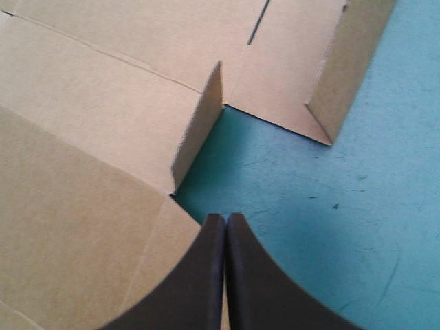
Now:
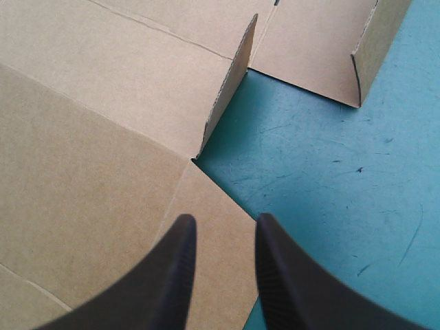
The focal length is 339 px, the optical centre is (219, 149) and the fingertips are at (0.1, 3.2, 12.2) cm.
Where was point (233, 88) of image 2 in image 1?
[206, 125]
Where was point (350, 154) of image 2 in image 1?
[326, 190]
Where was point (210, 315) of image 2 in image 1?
out of view
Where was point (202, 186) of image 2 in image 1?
[180, 221]
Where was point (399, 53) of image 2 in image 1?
[370, 91]
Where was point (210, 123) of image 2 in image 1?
[181, 162]
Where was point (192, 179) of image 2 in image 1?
[170, 214]
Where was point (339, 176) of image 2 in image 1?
[316, 212]
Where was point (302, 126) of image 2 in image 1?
[278, 162]
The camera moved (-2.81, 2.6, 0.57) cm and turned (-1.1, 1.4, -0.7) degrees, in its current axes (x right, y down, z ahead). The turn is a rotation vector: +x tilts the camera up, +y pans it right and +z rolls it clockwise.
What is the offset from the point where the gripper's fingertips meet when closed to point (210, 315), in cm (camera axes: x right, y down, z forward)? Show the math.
In image 1: out of view, so can't triangulate
Depth by eye ≈ 28.0 cm
Right of the camera = (x − centre x) × depth / focal length = (210 − 219) × 28.0 / 339 = -0.7 cm
Down from the camera = (y − centre y) × depth / focal length = (315 − 149) × 28.0 / 339 = 13.7 cm
From the fingertips = (right, down, depth) − fingertips = (-0.7, 13.7, 28.0) − (0.1, 3.2, 12.2) = (-0.8, 10.5, 15.8) cm
Would closing now pinch that exact spot? no
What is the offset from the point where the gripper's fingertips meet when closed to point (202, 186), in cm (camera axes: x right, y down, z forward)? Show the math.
In image 1: (180, 221)
Lens distortion: small
With the camera's turn undone = (180, 221) rotated by (1.1, -1.4, 0.7) degrees = (171, 214)
Shift in x = 171 − 202 = -31 px
Pixels from centre = 171 − 219 = -48 px
Depth = (focal length × move right − pixels from centre × move ahead) / shift = (339 × (-2.81) − (-48) × 0.57) / (-31) = (-952.59 − (-27.36)) / (-31) = -925.23 / (-31) = 29.8 cm
Right of the camera = (x − centre x) × depth / focal length = (202 − 219) × 29.8 / 339 = -1.5 cm
Down from the camera = (y − centre y) × depth / focal length = (186 − 149) × 29.8 / 339 = 3.3 cm
From the fingertips = (right, down, depth) − fingertips = (-1.5, 3.3, 29.8) − (0.1, 3.2, 12.2) = (-1.6, 0.1, 17.6) cm
Would closing now pinch that exact spot? no
